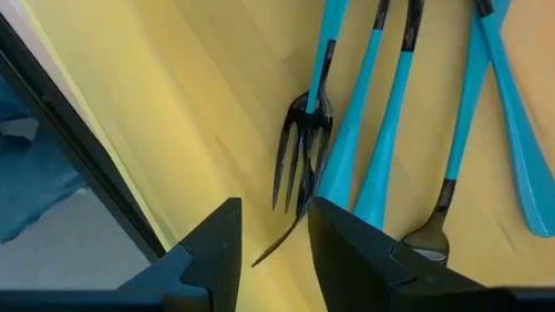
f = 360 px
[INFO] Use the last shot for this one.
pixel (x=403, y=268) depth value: 6.7 cm.
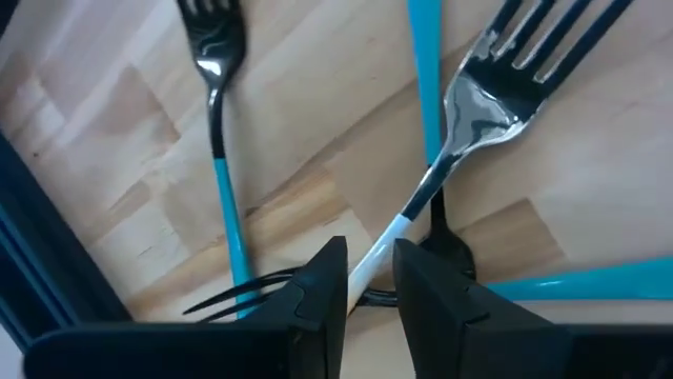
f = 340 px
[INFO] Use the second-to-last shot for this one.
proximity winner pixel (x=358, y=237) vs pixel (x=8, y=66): Pixel (x=358, y=237).
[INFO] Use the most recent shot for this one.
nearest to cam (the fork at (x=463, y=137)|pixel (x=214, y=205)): The fork at (x=463, y=137).
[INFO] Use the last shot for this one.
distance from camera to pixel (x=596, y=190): 10.0 cm.
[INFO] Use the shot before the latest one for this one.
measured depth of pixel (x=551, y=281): 19.3 cm.
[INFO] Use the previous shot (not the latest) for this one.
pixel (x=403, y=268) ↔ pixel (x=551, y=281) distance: 17.7 cm.
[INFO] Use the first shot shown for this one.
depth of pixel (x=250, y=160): 17.8 cm.
